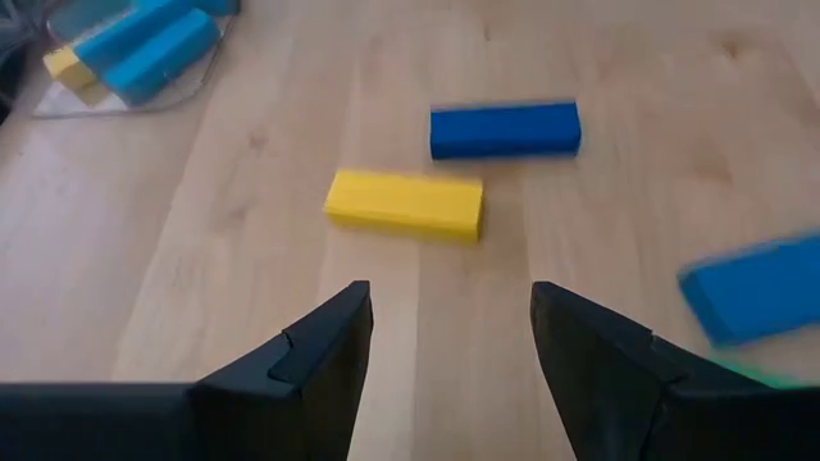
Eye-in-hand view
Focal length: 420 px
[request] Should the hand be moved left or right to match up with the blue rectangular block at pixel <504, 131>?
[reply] That's right.
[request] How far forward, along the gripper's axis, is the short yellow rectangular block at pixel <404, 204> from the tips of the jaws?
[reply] I'd say 3.4 inches.
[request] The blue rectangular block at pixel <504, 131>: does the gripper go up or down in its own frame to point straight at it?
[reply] In the tool frame, the vertical direction toward the blue rectangular block at pixel <504, 131> is up.
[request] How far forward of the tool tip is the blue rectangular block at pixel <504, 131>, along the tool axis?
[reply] It's 4.2 inches.
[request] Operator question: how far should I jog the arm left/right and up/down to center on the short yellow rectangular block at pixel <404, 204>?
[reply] Translate 0.6 inches to the left and 0.1 inches up.
